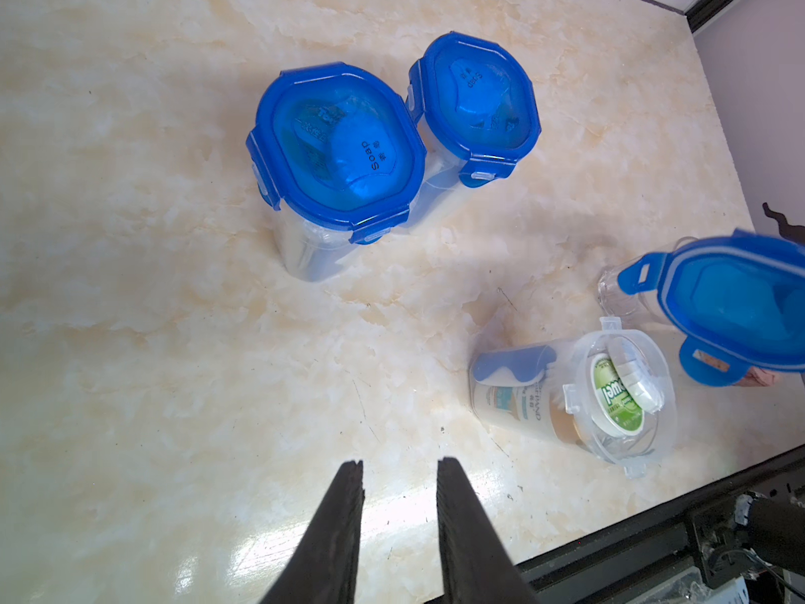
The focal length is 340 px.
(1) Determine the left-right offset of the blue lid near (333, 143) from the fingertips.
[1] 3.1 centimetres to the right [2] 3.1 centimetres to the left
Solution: [2] 3.1 centimetres to the left
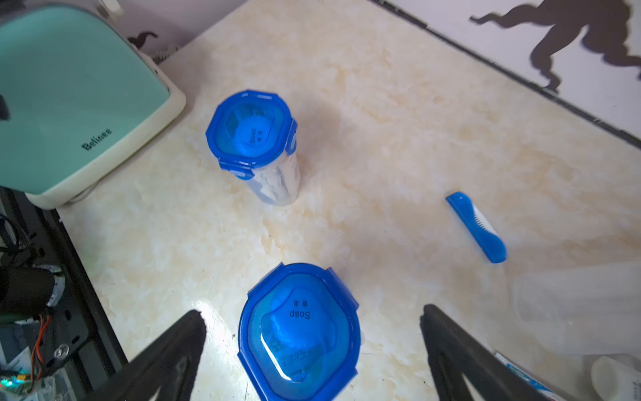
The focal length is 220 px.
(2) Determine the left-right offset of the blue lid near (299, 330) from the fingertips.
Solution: 1.0 centimetres to the left
